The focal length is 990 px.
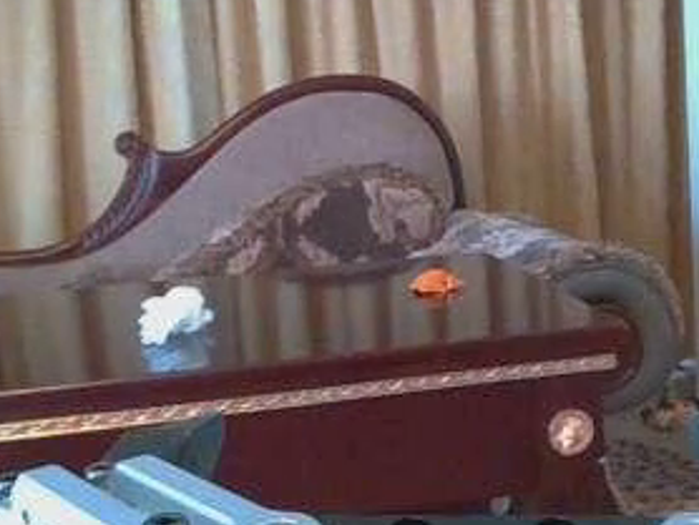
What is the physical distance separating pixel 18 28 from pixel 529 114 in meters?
1.56

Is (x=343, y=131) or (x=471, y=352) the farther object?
(x=343, y=131)

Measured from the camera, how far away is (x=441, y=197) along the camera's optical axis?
8.121 feet

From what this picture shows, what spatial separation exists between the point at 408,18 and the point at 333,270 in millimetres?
1955

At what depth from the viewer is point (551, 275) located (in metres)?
1.67

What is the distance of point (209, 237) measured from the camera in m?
2.24

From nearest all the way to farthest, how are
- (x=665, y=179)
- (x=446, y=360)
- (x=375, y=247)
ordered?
(x=446, y=360), (x=375, y=247), (x=665, y=179)

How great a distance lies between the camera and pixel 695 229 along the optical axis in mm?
2760

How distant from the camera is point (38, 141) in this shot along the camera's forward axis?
9.396ft

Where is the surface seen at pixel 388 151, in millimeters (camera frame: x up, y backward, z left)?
(274, -2407, -98)

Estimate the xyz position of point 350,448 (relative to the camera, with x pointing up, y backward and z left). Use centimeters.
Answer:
(-16.1, -87.0, -0.3)

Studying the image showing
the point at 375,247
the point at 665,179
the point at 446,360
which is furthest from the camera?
the point at 665,179

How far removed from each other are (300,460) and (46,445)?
0.21 m

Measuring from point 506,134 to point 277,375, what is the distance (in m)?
2.38

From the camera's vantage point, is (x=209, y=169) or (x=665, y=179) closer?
(x=209, y=169)

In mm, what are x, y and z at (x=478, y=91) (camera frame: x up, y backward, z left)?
(541, -3058, -410)

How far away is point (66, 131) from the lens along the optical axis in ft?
9.46

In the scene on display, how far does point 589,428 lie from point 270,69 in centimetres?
223.1

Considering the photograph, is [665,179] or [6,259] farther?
[665,179]

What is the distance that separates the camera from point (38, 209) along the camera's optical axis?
2896 millimetres

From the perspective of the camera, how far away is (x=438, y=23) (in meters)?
3.01

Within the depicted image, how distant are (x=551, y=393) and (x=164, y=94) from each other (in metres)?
2.18

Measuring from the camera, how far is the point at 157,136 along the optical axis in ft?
9.51
